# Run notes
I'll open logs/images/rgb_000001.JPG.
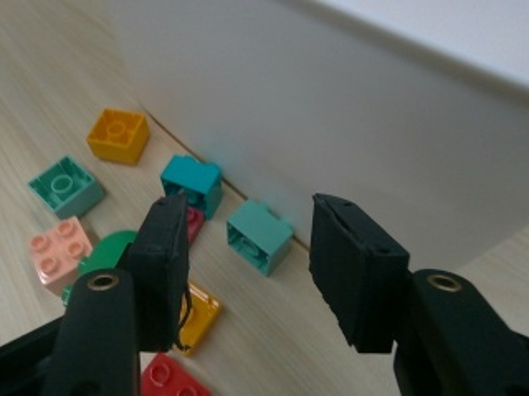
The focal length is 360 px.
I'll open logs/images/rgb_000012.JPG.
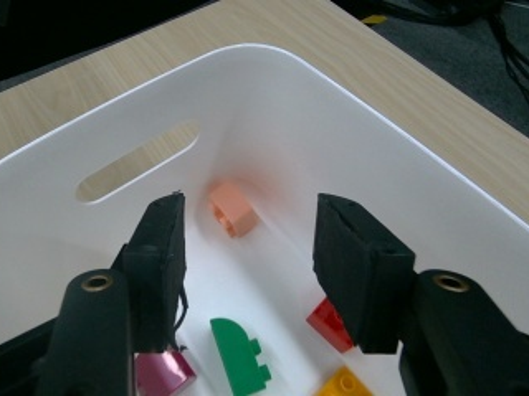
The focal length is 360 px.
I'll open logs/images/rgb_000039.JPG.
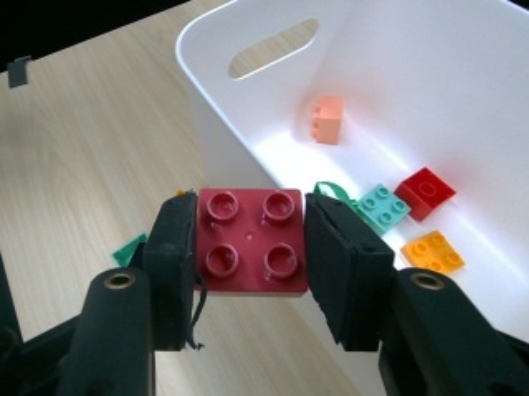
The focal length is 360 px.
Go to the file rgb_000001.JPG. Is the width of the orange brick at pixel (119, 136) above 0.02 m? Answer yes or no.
Yes

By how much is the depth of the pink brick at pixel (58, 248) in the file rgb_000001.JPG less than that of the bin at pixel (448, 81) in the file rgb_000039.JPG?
0.055 m

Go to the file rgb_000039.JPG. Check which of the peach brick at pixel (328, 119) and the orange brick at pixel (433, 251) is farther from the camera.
The peach brick

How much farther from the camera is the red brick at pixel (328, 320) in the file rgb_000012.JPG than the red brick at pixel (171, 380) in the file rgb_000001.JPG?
0.071 m

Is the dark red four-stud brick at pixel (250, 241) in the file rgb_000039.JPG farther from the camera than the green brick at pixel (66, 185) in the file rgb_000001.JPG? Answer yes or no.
No

